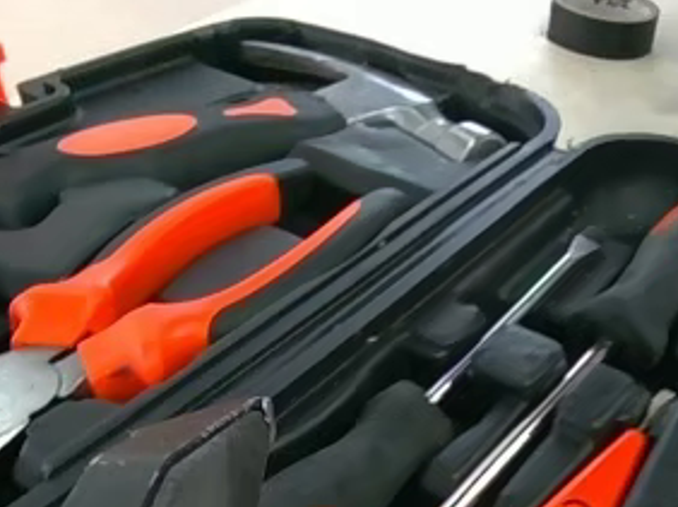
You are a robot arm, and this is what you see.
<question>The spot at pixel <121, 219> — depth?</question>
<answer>~0.254 metres</answer>
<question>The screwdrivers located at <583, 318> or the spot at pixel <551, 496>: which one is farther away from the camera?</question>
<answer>The screwdrivers located at <583, 318></answer>
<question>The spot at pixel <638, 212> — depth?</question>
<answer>~0.282 metres</answer>
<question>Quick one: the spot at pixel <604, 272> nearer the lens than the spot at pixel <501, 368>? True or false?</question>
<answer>False</answer>
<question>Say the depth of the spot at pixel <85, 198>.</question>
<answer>~0.265 metres</answer>
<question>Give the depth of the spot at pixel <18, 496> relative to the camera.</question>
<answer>~0.186 metres</answer>
